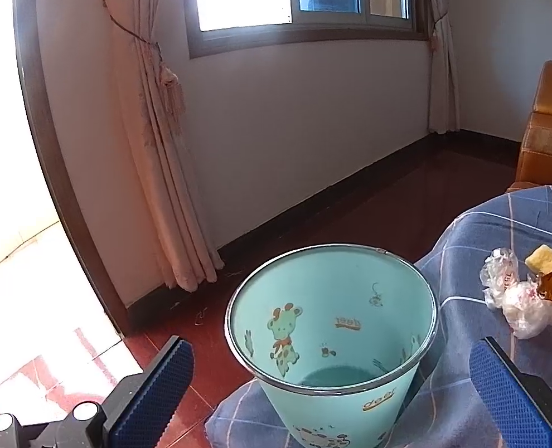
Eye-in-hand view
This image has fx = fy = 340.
Q1. Let me know the depth of the spot at x=199, y=73.
A1. Estimated at 1105 millimeters.

Q2. Which one is more in the foreground, the spot at x=87, y=176 or the spot at x=165, y=246?
A2. It's the spot at x=87, y=176.

Q3. Estimate the camera's range to the spot at x=287, y=234.
A3. It's about 1633 millimeters away.

